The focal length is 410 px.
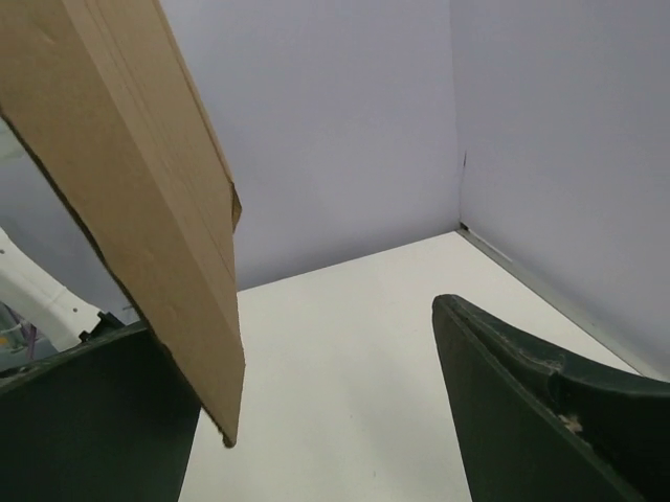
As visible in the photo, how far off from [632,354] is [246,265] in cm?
74.0

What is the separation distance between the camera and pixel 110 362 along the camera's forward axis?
80 millimetres

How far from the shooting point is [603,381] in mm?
69

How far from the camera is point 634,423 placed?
5.2cm

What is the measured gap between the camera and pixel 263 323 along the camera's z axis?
2.622 ft

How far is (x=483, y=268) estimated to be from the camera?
0.846 meters

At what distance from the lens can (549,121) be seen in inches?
26.20

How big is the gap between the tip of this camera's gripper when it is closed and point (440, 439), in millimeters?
464

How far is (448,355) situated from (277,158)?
782mm

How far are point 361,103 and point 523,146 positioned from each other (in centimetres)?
33.3

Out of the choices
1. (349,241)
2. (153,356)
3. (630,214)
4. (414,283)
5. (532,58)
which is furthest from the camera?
(349,241)

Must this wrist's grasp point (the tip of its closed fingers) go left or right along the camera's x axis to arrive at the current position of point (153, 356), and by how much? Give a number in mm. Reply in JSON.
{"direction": "left", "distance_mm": 40}

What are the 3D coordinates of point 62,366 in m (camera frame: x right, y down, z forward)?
(-0.051, 0.022, 0.077)

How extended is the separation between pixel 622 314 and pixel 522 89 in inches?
15.80

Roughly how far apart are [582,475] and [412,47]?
0.902 meters

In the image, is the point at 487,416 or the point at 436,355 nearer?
the point at 487,416

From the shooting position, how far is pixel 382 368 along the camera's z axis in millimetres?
649

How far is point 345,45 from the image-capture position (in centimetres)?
80.4

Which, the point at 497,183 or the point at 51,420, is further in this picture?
the point at 497,183

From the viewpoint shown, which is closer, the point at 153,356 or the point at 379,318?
the point at 153,356

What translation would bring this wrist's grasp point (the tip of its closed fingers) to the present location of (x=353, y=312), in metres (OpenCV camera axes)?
(0.042, 0.105, 0.638)

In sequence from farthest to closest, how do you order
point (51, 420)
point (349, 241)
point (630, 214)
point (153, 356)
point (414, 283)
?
point (349, 241), point (414, 283), point (630, 214), point (153, 356), point (51, 420)

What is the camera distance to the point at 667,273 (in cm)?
53.7

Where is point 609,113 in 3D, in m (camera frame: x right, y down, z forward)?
(0.379, -0.184, 0.556)

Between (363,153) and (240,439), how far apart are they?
0.616 m

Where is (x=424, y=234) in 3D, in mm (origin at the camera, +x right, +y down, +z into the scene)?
(232, -33, 1039)

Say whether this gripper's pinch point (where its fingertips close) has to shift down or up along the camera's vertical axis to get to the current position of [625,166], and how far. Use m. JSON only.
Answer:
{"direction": "up", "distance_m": 0.129}
